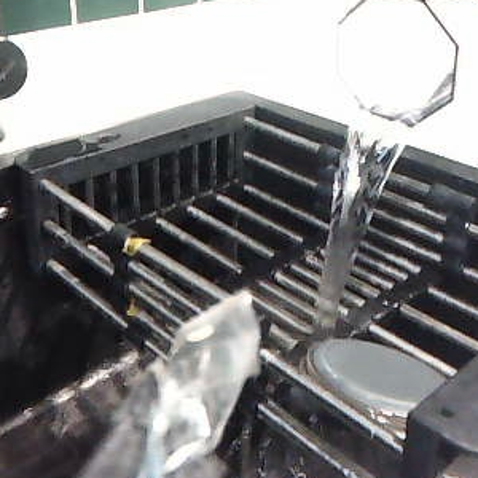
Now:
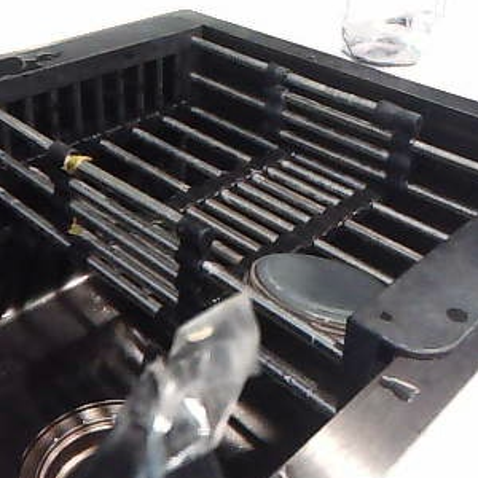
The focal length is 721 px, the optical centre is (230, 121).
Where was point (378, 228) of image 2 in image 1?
[435, 315]
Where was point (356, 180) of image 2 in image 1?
[410, 263]
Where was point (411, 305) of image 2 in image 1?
[472, 400]
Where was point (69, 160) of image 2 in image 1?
[129, 242]
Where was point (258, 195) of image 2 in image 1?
[312, 277]
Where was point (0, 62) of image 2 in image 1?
[64, 145]
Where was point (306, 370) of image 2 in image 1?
[366, 464]
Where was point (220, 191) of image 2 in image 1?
[274, 273]
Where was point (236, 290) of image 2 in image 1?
[294, 379]
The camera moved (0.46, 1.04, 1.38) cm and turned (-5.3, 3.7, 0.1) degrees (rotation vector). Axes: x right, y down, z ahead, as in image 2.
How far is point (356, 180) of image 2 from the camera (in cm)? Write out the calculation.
In image 1: (410, 263)
Lens distortion: small
Without the rotation = (410, 263) rotated by (5.3, -3.7, -0.1) degrees = (359, 193)
Parallax in y = 193 − 180 = 13 px
Pixels from centre = 193 − 121 = 72 px
Depth = (focal length × move down − pixels from centre × move ahead) / parallax = (721 × 1.04 − 72 × 1.38) / 13 = (749.84 − 99.36) / 13 = 650.48 / 13 = 50.0 cm
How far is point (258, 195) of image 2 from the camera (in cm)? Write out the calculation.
In image 1: (312, 277)
Lens distortion: small
Without the rotation = (312, 277) rotated by (5.3, -3.7, -0.1) degrees = (264, 208)
Parallax in y = 208 − 195 = 13 px
Pixels from centre = 208 − 121 = 87 px
Depth = (focal length × move down − pixels from centre × move ahead) / parallax = (721 × 1.04 − 87 × 1.38) / 13 = (749.84 − 120.06) / 13 = 629.78 / 13 = 48.4 cm
